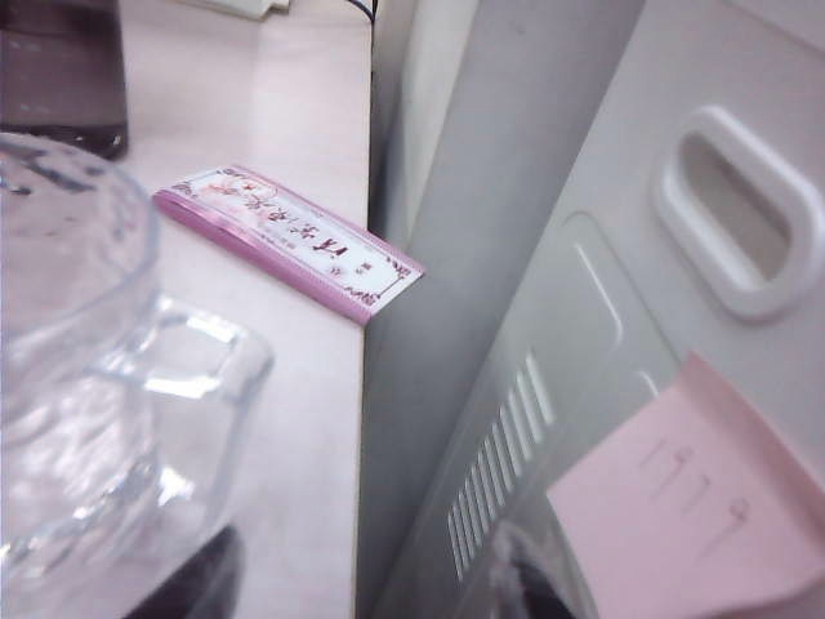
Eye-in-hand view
<question>Which way across the photo must the pink booklet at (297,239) be dragged so that it reaches the pink sticky note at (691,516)? Answer right or left.</question>
<answer>right</answer>
<question>Tell me whether the pink sticky note needs to go down or up in the image to reach the pink booklet.</question>
<answer>up</answer>
<question>The pink booklet stays put; to reach it, must the pink sticky note move farther from the camera or closer to it?</question>
<answer>farther</answer>
